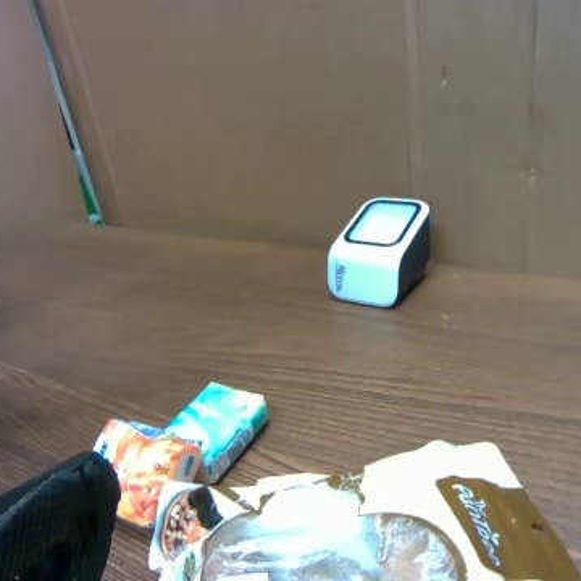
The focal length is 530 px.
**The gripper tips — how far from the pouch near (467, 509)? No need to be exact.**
~21cm

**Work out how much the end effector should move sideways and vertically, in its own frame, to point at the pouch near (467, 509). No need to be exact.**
right: 5cm, down: 16cm

